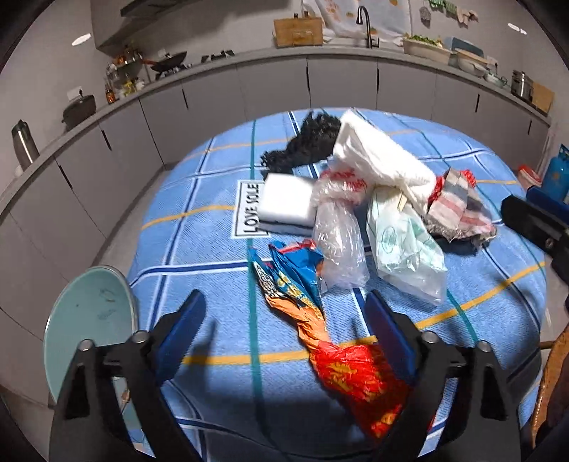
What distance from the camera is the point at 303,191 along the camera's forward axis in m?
0.20

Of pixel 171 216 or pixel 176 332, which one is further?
pixel 171 216

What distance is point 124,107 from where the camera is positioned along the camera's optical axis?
1.03 meters

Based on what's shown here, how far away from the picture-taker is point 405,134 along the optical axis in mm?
335

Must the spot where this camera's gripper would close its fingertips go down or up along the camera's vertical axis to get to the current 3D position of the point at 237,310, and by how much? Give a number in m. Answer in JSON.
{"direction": "down", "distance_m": 0.020}

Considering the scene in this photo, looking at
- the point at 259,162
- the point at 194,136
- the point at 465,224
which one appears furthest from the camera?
the point at 194,136

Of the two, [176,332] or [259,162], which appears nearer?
[176,332]

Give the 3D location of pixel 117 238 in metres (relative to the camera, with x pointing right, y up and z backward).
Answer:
(-1.120, -0.032, -1.160)

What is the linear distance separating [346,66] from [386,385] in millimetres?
1428

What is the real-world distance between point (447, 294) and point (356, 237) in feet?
0.31

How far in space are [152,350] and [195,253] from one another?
0.432 ft

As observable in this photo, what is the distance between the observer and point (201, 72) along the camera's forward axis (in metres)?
1.05

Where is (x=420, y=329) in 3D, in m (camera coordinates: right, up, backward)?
(0.096, -0.068, -0.123)

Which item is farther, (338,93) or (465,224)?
(338,93)

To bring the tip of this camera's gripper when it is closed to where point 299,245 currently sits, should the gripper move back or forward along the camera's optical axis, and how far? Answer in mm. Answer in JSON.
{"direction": "forward", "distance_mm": 25}

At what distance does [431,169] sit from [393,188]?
174 mm

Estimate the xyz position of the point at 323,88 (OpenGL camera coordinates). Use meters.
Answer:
(0.234, 0.883, -1.114)

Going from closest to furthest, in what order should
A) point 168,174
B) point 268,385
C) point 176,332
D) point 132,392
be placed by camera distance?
point 132,392 < point 176,332 < point 268,385 < point 168,174

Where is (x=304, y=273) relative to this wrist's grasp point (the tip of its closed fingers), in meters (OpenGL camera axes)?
(0.013, 0.008, -0.011)

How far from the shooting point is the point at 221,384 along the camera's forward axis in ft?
0.35

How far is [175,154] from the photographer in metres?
1.55

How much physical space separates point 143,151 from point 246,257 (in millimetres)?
1685

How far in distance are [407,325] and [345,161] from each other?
0.12 m

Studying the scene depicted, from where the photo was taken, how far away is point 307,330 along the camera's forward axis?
123 mm

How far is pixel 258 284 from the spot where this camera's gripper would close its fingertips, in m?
0.04

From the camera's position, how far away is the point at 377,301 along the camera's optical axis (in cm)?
9.9

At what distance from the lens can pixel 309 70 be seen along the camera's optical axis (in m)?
1.04
